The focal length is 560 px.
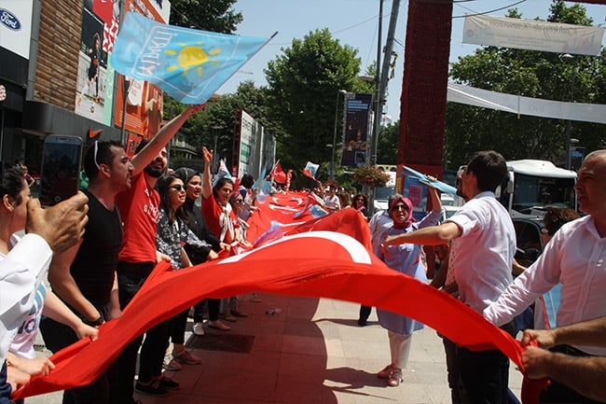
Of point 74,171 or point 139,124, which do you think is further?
point 139,124

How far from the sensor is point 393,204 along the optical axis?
634cm

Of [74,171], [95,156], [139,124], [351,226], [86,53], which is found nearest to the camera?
[95,156]

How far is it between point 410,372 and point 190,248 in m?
2.64

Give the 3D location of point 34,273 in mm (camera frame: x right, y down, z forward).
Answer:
(-850, 228, 1763)

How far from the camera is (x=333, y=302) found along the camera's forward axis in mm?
9492

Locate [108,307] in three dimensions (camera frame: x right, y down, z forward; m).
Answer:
(-1.17, 0.64, 3.36)

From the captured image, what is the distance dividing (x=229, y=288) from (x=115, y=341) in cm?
56

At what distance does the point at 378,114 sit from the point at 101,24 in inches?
368

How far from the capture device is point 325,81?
42531 millimetres

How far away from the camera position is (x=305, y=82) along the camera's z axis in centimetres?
4297

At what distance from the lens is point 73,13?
15.9 meters

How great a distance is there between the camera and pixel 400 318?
18.0 feet

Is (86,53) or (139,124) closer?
(86,53)

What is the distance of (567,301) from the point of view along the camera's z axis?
9.54 feet

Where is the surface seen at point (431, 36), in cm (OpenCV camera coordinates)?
(314, -404, 1360)

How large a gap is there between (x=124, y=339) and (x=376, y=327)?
5.99 meters

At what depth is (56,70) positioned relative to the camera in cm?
1519

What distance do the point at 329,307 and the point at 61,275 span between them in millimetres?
6560

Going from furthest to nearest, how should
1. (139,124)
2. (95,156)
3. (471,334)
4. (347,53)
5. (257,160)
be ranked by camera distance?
(347,53)
(257,160)
(139,124)
(95,156)
(471,334)

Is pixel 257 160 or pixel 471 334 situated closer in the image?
pixel 471 334

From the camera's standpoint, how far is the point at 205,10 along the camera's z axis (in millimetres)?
29734

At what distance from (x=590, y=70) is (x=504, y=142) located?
26.5 ft
